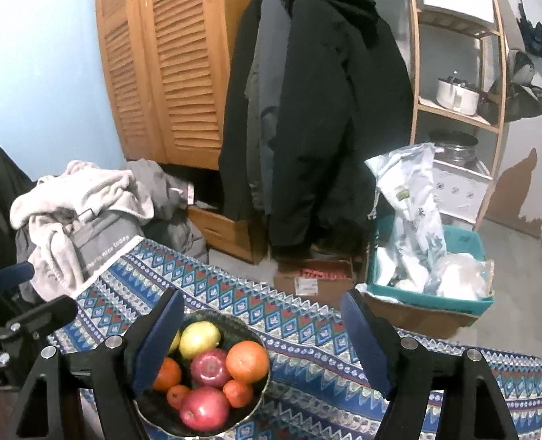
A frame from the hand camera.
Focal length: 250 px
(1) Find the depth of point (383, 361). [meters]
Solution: 0.067
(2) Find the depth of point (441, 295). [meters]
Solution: 0.471
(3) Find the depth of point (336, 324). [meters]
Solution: 0.398
